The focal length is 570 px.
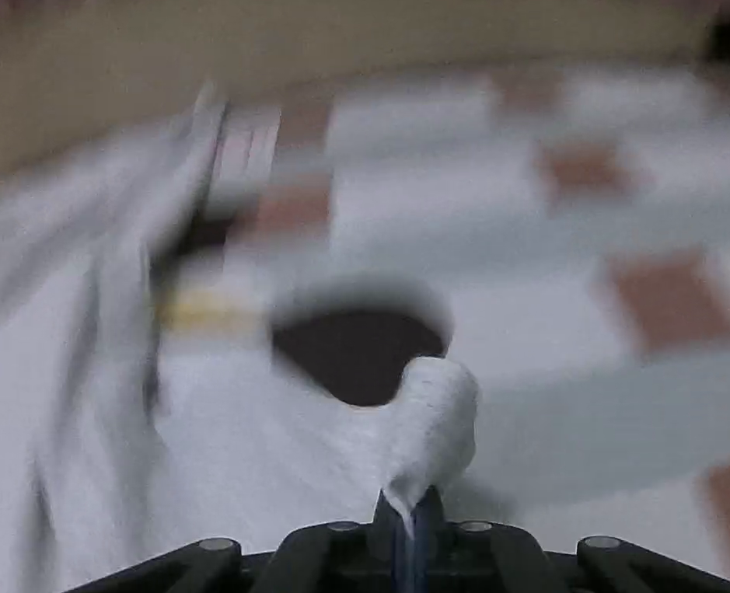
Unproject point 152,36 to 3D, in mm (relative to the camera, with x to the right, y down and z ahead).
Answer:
(-200, -249, 484)

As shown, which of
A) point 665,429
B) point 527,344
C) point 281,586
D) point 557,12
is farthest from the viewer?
point 557,12

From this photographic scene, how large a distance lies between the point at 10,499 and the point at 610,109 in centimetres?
49.0

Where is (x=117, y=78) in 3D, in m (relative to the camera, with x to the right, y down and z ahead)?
(-0.242, -0.219, 0.508)

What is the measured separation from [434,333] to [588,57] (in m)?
0.390

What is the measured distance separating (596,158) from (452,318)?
0.185 meters

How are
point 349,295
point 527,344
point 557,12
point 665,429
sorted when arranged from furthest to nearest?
point 557,12 → point 349,295 → point 527,344 → point 665,429

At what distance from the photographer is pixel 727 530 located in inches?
6.78

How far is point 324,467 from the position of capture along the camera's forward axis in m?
0.222

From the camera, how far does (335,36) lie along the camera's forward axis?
499mm

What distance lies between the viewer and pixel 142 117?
1.763 feet

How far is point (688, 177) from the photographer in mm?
345

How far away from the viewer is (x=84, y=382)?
0.932ft

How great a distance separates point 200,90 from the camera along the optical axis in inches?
20.68

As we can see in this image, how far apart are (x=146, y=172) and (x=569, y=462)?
41.2 cm

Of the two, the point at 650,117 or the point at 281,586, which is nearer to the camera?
the point at 281,586

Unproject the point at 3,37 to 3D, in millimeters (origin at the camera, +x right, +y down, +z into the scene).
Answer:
(-362, -271, 459)

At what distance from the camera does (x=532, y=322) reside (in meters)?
0.267

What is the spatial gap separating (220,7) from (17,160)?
0.927 ft

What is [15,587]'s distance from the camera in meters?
0.199

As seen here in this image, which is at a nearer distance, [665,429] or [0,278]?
[665,429]

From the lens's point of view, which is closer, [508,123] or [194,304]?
[194,304]

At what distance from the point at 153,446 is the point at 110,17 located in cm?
42.5
